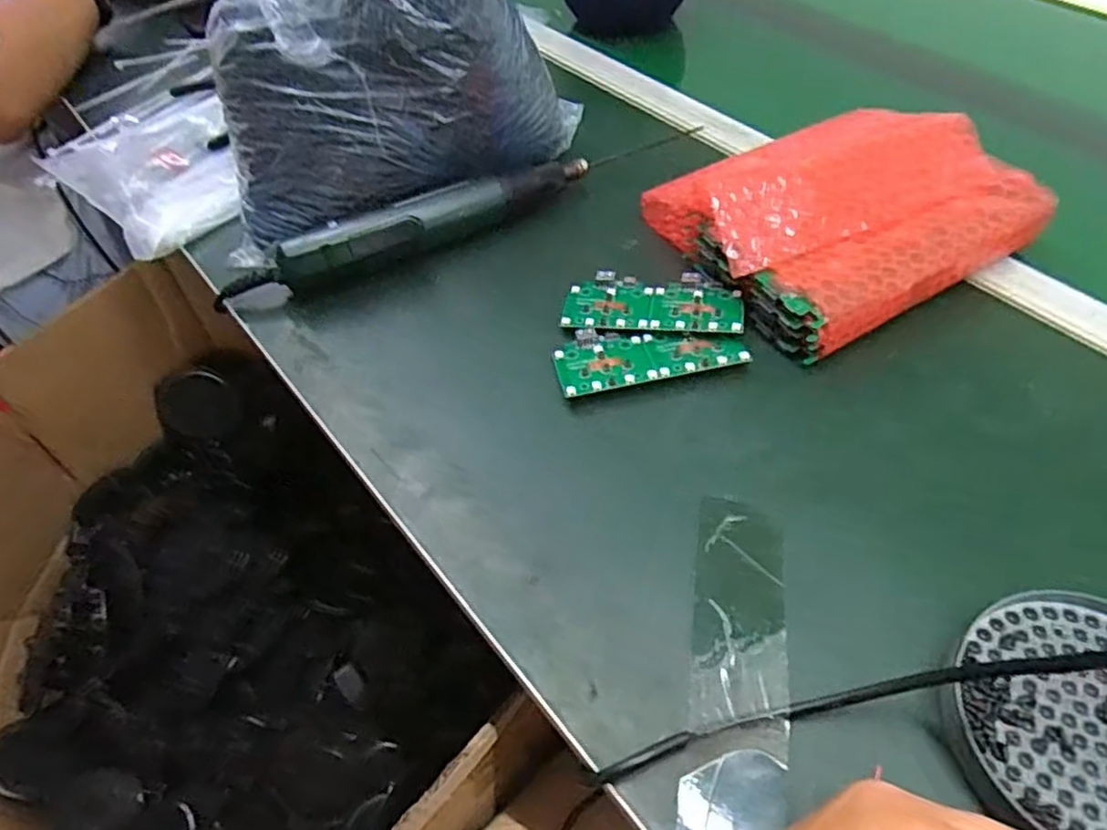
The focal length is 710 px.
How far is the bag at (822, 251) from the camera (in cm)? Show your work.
Opposite edges: (641, 200), (1055, 208)
True size ≈ 28.6 cm
Size in pixels = √((1055 - 641)² + (208 - 200)²) = 414 px
Depth = focal length · true size / size in pixels = 710 · 28.6 / 414 = 49.0 cm
